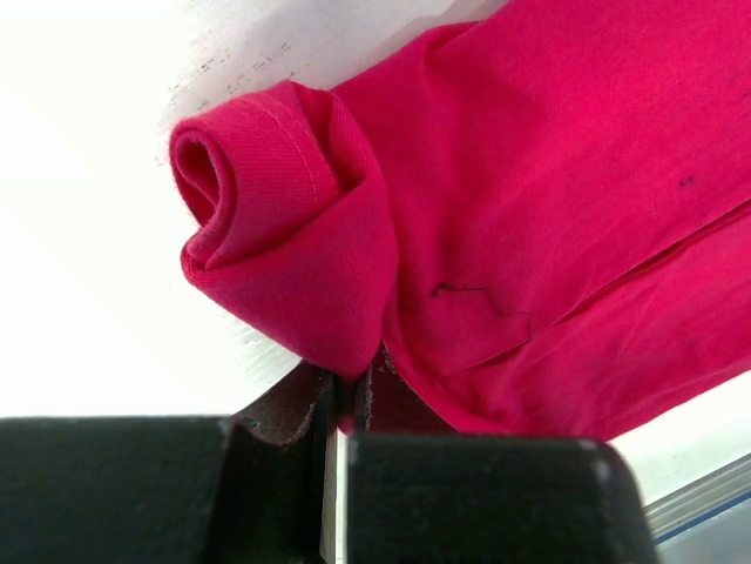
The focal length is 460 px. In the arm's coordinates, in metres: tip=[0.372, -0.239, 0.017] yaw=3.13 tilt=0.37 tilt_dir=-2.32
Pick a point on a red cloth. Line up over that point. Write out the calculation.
Red cloth: pixel (514, 206)
Spot straight below the gripper: (353, 333)
Error right in the picture ≈ 0.049 m
Error up in the picture ≈ 0.042 m
Picture right, in the arm's axes = (cos(yaw), sin(yaw)) = (cos(3.13), sin(3.13)) = (-1.000, 0.012)
Picture up, in the arm's axes = (-sin(yaw), cos(yaw)) = (-0.012, -1.000)
Move = error right × picture right + error up × picture up = 0.049 × (-1.000, 0.012) + 0.042 × (-0.012, -1.000) = (-0.050, -0.041) m
Target = tip + move = (0.372, -0.239) + (-0.050, -0.041) = (0.322, -0.280) m
Distance to move = √((-0.050)² + (-0.041)²) = 0.065 m
Lined up to begin with (within 0.02 m)? 0.065 ≥ 0.02, so no
